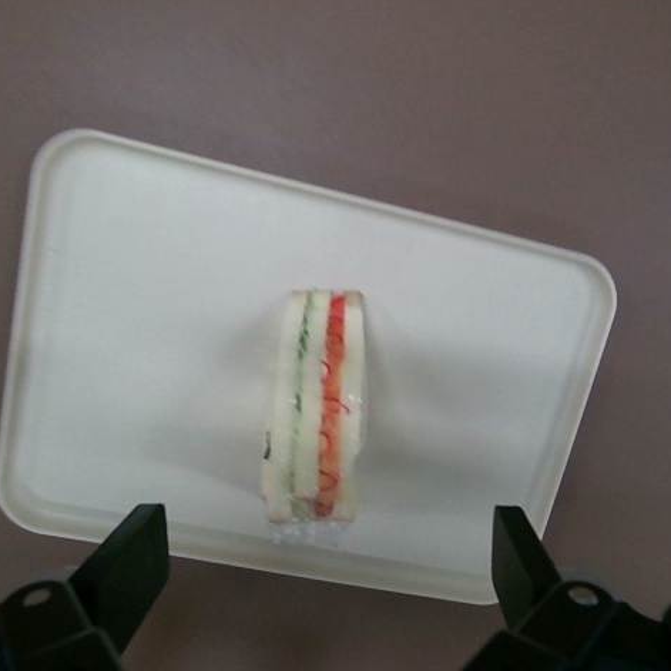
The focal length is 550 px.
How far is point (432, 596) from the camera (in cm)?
41.6
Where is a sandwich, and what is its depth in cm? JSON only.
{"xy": [319, 415], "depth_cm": 31.1}
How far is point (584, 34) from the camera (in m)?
0.348
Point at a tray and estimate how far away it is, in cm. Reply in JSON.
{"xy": [130, 301], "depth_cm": 35.5}
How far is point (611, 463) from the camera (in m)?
0.408
